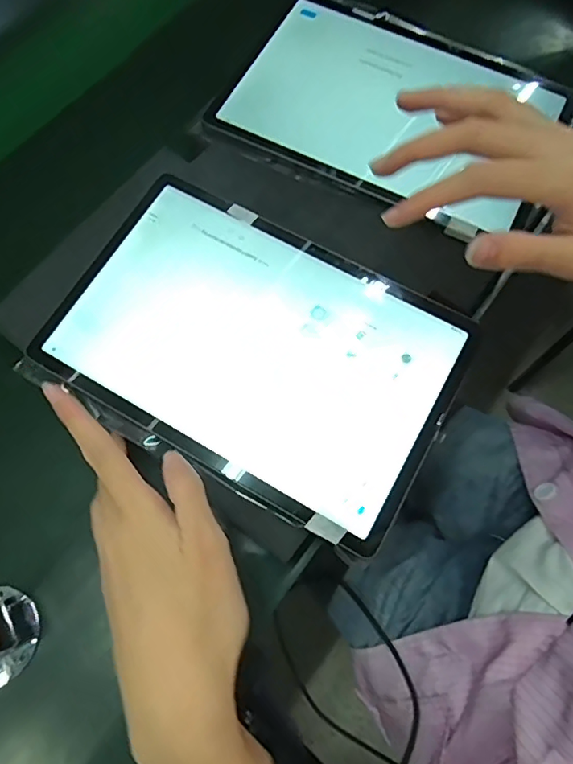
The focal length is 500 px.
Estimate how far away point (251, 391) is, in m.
0.319
